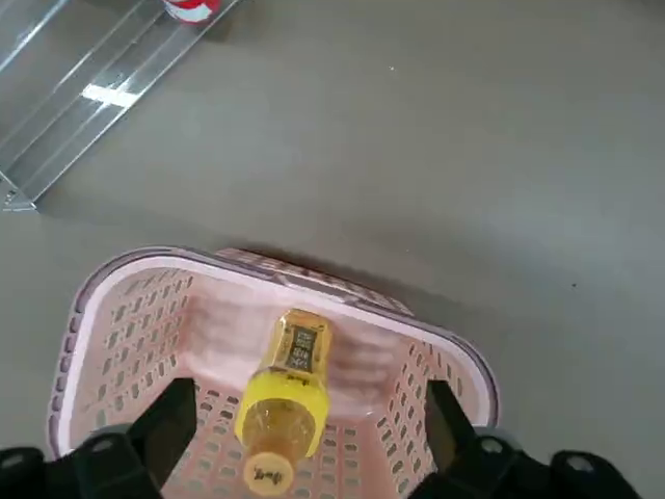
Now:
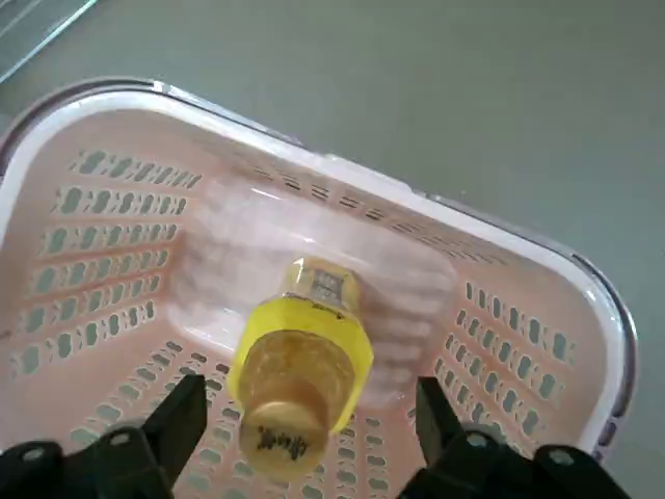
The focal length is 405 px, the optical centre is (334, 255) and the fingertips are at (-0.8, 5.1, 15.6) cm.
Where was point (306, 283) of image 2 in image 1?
[285, 348]
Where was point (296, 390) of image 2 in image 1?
[276, 443]
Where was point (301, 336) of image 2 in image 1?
[280, 401]
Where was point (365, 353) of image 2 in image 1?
[322, 406]
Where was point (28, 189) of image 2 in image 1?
[97, 321]
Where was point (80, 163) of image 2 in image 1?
[124, 291]
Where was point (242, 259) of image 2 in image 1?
[240, 313]
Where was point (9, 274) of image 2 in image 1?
[88, 371]
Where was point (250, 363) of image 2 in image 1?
[249, 421]
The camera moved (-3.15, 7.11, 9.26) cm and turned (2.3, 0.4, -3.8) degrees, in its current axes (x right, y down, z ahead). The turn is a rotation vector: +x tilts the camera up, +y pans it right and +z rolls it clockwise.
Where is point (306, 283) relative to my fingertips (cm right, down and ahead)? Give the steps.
In image 1: (285, 348)
Lens distortion: small
Without the rotation = (285, 348) rotated by (-2.3, -0.4, 3.8) degrees = (275, 362)
Disparity in y = 362 − 283 = 79 px
Pixels from centre = 362 − 255 = 107 px
Depth = (focal length × move down − pixels from centre × move ahead) ÷ disparity = (405 × 7.11 − 107 × 9.26) ÷ 79 = (2879.55 − 990.82) ÷ 79 = 1888.73 ÷ 79 = 23.9 cm
Right of the camera = (x − centre x) × depth ÷ focal length = (306 − 334) × 23.9 ÷ 405 = -1.7 cm
Down from the camera = (y − centre y) × depth ÷ focal length = (283 − 255) × 23.9 ÷ 405 = 1.7 cm
From the fingertips = (right, down, depth) − fingertips = (-1.7, 1.7, 23.9) − (-0.8, 5.1, 15.6) = (-0.9, -3.4, 8.3) cm
Between the fingers? no
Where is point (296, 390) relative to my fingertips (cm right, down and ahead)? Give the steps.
In image 1: (276, 443)
Lens distortion: small
Without the rotation = (276, 443) rotated by (-2.3, -0.4, 3.8) degrees = (259, 459)
Disparity in y = 459 − 390 = 69 px
Pixels from centre = 459 − 255 = 204 px
Depth = (focal length × move down − pixels from centre × move ahead) ÷ disparity = (405 × 7.11 − 204 × 9.26) ÷ 69 = (2879.55 − 1889.04) ÷ 69 = 990.51 ÷ 69 = 14.4 cm
Right of the camera = (x − centre x) × depth ÷ focal length = (296 − 334) × 14.4 ÷ 405 = -1.4 cm
Down from the camera = (y − centre y) × depth ÷ focal length = (390 − 255) × 14.4 ÷ 405 = 4.8 cm
From the fingertips = (right, down, depth) − fingertips = (-1.4, 4.8, 14.4) − (-0.8, 5.1, 15.6) = (-0.6, -0.3, -1.2) cm
Between the fingers? yes
